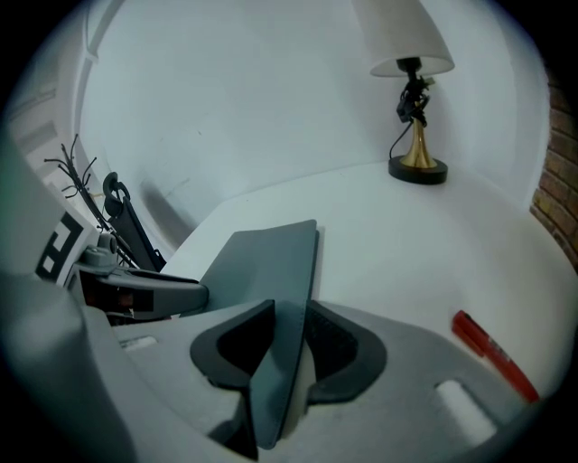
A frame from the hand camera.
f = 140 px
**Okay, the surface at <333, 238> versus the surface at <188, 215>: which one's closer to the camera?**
the surface at <333, 238>

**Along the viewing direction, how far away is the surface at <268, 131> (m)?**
around 0.325 metres

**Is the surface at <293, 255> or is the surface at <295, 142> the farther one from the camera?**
the surface at <295, 142>

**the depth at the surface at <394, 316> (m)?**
around 0.080 metres

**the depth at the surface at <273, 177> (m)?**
around 0.414 metres

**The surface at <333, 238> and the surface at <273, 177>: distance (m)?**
around 0.322 metres

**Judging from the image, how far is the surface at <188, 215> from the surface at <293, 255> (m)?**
around 0.724 metres

